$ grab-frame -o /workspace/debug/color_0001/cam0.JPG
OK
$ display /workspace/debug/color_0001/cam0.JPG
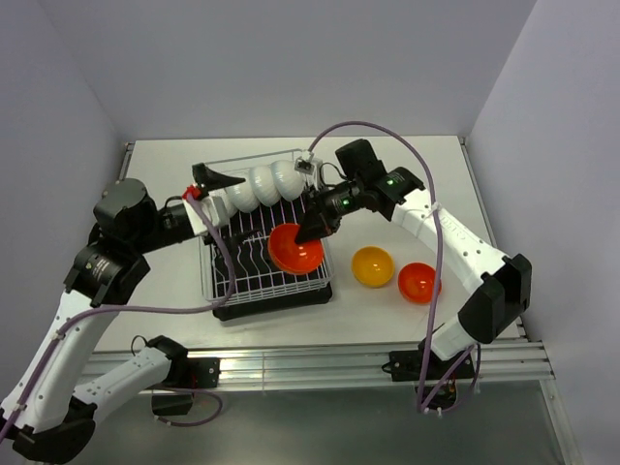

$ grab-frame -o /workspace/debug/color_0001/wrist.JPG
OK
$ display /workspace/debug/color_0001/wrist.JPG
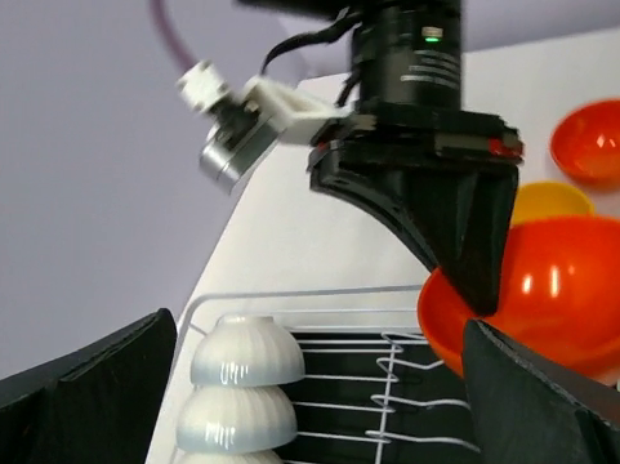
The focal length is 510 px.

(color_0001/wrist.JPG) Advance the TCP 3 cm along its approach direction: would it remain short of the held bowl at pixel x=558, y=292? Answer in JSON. {"value": true}
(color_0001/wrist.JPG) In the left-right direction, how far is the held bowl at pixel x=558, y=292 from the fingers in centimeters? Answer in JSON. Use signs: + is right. {"right_cm": 12.1}
